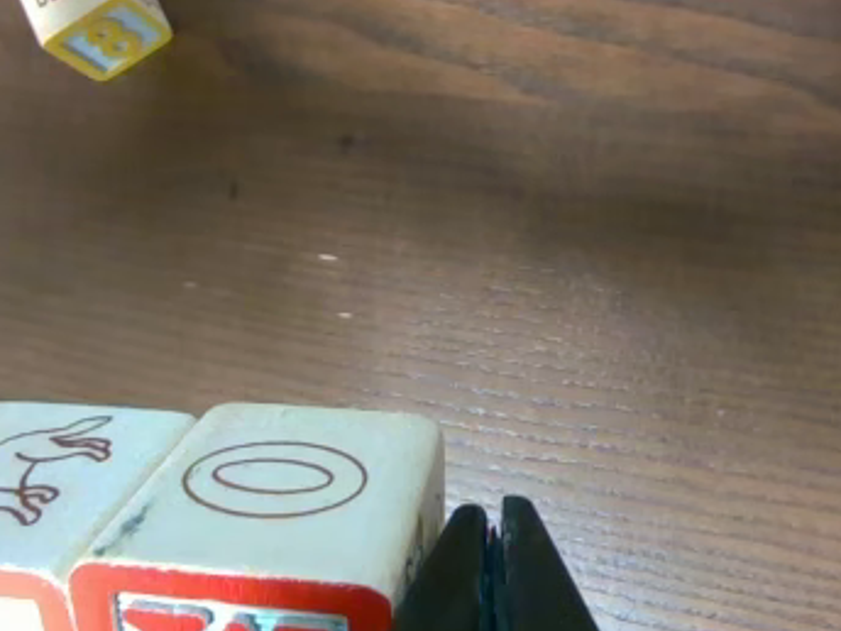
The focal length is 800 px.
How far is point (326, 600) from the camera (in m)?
0.072
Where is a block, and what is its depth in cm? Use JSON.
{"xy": [243, 575], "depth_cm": 7.2}
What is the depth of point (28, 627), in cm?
7.6
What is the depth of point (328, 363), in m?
0.227
